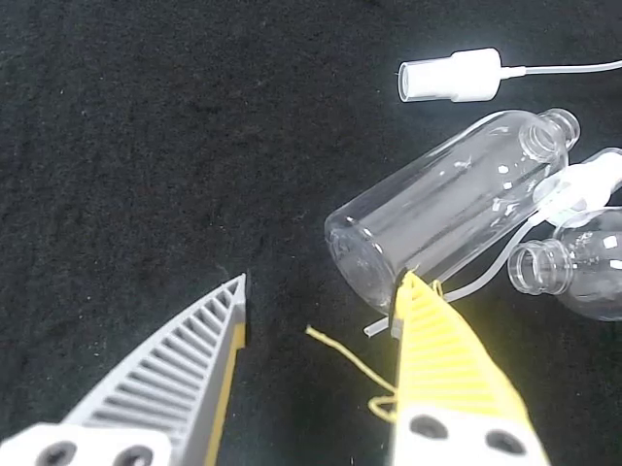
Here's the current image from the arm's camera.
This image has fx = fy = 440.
Distance of the spot at (340, 327) from the lens (millimeters)? 163 mm
How far off is the spot at (84, 329) from whoever took this picture (millimeters)? 156 mm
the camera and the spot at (407, 84) less than 100 mm apart? no
